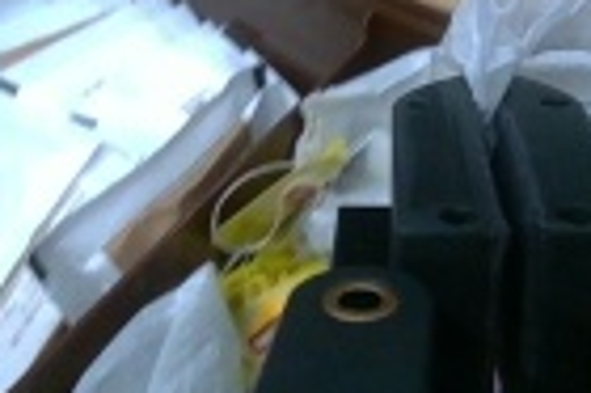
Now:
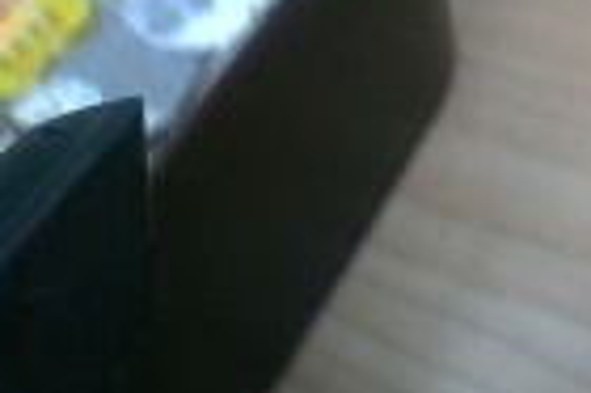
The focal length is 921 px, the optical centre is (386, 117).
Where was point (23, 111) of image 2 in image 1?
out of view
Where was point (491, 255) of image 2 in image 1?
out of view
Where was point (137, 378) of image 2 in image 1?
out of view
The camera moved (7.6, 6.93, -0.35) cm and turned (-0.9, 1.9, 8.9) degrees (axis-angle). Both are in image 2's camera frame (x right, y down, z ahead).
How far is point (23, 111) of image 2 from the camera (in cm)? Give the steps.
Same point in image 1: out of view, so can't triangulate
Estimated depth ≈ 17.3 cm
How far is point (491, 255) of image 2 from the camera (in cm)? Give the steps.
Same point in image 1: out of view, so can't triangulate
Estimated depth ≈ 16.9 cm
